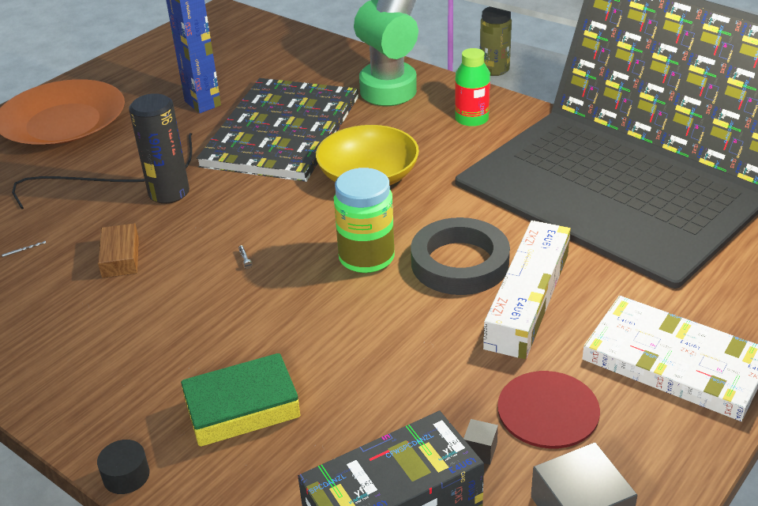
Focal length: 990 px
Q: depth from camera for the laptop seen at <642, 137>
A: roughly 1.30 m
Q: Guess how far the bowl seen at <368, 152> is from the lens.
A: roughly 1.33 m
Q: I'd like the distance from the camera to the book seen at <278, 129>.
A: roughly 1.38 m
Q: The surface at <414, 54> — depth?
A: roughly 2.98 m
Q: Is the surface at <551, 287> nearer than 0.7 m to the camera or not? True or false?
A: false
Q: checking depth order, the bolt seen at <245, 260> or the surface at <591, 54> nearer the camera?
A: the bolt seen at <245, 260>
